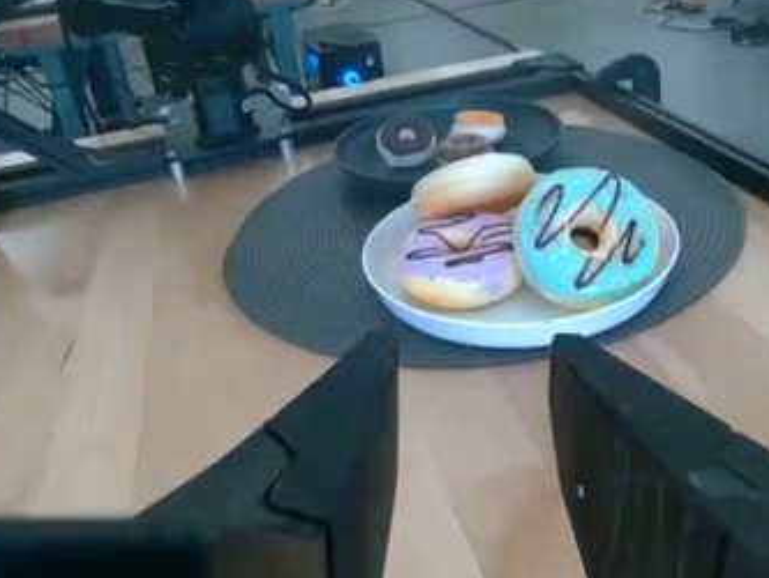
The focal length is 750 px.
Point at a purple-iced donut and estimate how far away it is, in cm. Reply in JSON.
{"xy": [460, 267], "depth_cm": 43.2}
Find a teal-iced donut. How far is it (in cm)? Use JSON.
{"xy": [587, 220], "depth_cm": 42.0}
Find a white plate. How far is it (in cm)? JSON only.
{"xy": [520, 324], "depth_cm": 39.3}
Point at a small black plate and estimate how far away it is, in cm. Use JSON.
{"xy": [532, 126], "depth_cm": 65.1}
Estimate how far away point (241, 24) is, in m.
0.68
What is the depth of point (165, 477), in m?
0.36
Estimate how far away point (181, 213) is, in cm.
63.2
